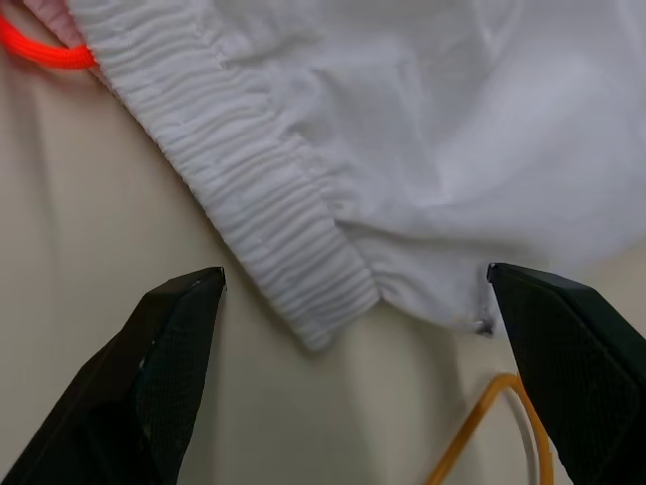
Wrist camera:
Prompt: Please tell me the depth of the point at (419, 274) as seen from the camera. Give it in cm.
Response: 10.1cm

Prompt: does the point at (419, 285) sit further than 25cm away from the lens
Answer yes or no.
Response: No

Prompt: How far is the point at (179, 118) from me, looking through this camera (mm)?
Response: 87mm

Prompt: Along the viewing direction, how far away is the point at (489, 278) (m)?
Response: 0.093m

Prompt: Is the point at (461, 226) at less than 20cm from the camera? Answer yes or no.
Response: Yes

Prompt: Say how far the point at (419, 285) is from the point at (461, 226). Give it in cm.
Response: 1.8cm

